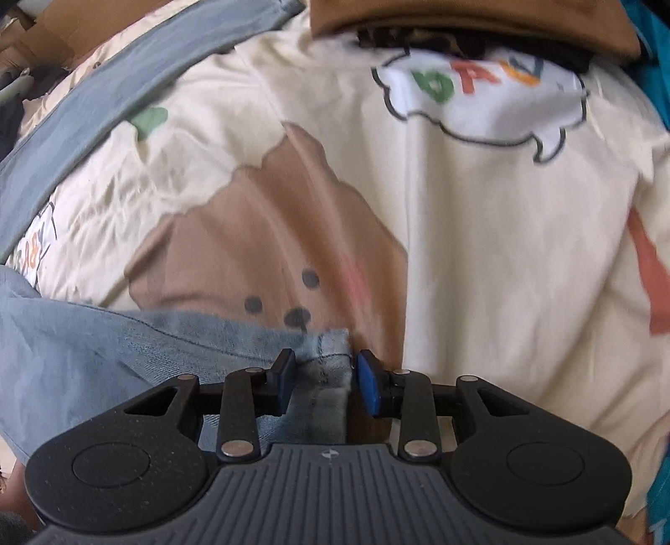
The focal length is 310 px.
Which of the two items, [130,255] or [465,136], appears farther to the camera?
[130,255]

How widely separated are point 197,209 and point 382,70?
0.533 ft

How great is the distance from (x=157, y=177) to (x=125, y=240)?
0.056m

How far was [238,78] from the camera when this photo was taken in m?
0.211

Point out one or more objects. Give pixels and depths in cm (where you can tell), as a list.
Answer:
- jeans [84,348]
- cream sheet [481,251]: 14.5 cm
- brown garment [460,16]

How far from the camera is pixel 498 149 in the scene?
0.155 meters

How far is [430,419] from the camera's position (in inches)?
2.68

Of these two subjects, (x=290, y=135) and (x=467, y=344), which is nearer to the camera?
(x=467, y=344)

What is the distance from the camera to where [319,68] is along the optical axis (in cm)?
18.5

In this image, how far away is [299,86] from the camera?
17.7 centimetres

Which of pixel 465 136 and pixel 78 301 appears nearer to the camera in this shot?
pixel 465 136

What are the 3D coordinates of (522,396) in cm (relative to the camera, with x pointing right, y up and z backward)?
(8.9, -5.4, -11.9)

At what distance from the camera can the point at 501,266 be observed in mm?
141

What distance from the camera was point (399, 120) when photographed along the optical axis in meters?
0.169

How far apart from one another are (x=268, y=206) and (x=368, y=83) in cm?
11.0

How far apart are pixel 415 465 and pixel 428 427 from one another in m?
0.014

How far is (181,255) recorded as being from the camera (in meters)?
0.190

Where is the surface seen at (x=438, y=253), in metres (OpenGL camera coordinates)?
(0.050, 0.013, -0.140)
